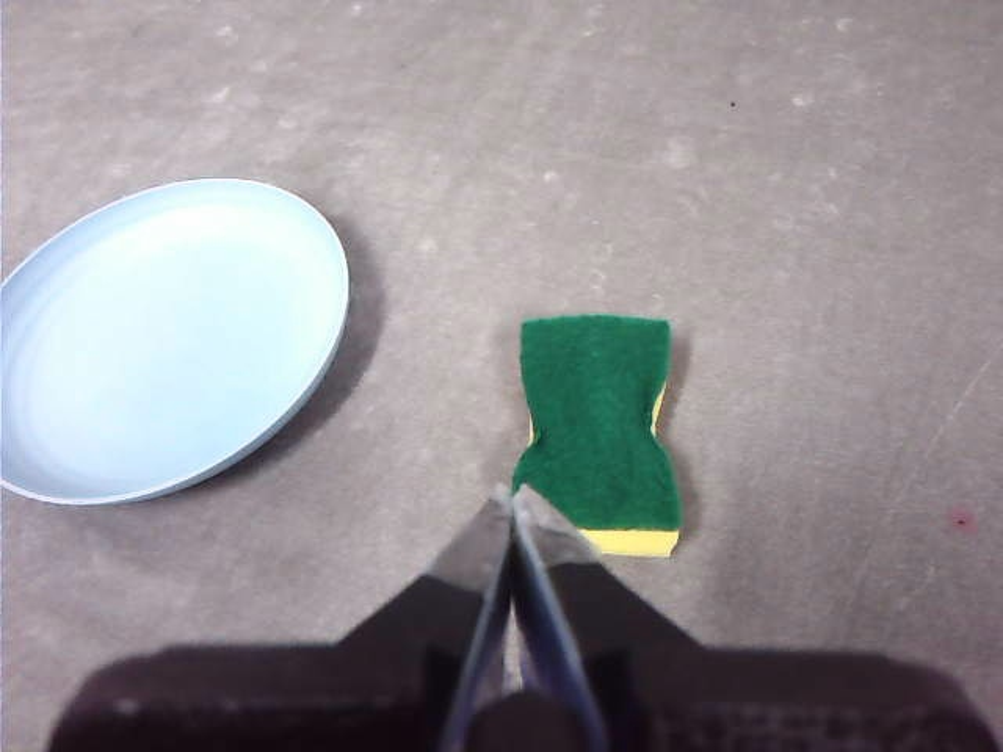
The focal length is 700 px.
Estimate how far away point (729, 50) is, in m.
0.458
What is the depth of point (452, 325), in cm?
36.4
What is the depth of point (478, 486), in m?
0.315
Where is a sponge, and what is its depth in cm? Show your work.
Location: (593, 458)
Endpoints: (597, 315), (597, 544)
Size in pixels = 544 - 315 = 229 px
Actual size ≈ 9.9 cm
Distance from the camera = focal length × actual size / size in pixels = 700 × 9.9 / 229 = 30.3 cm
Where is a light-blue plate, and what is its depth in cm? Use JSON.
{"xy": [173, 328], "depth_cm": 37.6}
